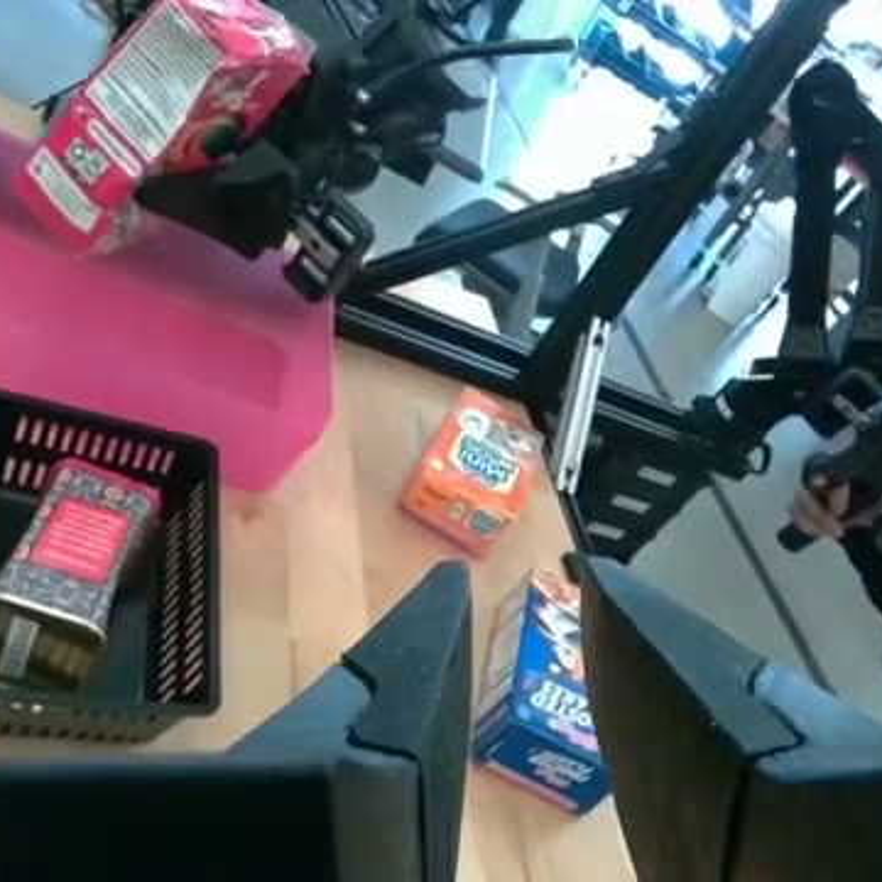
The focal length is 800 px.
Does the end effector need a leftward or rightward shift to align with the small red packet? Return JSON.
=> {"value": "left"}
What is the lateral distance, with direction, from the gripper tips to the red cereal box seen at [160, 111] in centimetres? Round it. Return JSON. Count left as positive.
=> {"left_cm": 13}
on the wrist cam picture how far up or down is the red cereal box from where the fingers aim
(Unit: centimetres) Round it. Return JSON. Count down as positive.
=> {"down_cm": -8}
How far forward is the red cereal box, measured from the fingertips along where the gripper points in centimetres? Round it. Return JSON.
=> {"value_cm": 25}
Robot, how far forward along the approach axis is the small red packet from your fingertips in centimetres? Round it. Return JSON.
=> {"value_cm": 16}
